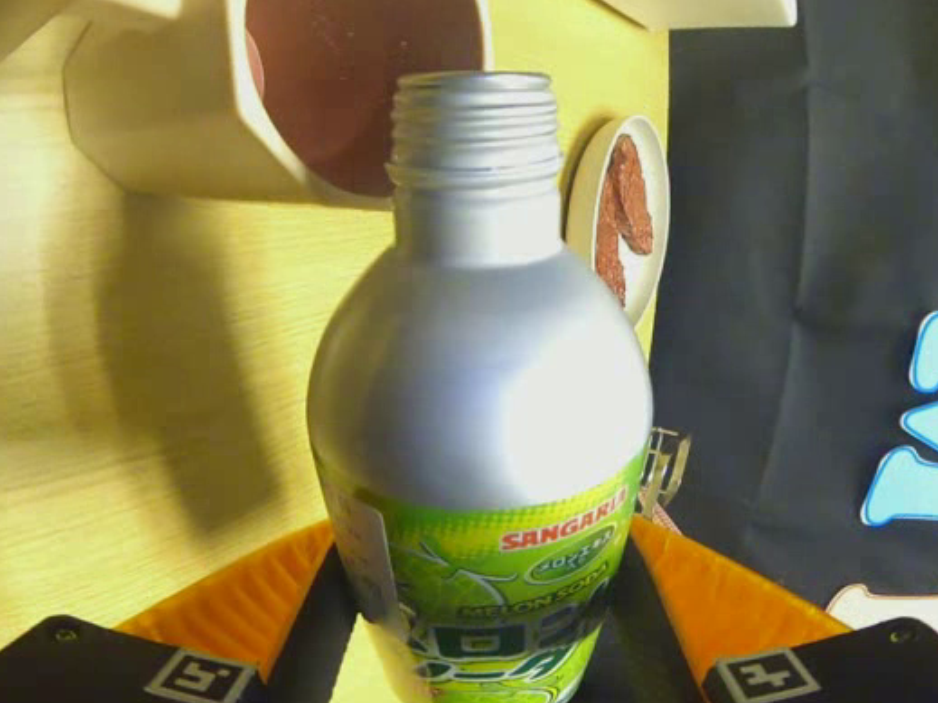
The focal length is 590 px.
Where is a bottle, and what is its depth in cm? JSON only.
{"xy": [481, 400], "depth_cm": 8.2}
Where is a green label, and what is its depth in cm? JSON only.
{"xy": [481, 581], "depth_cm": 9.1}
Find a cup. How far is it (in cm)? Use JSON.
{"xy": [304, 56], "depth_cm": 16.8}
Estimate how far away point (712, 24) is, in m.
0.454
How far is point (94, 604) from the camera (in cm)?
15.3
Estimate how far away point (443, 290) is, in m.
0.088
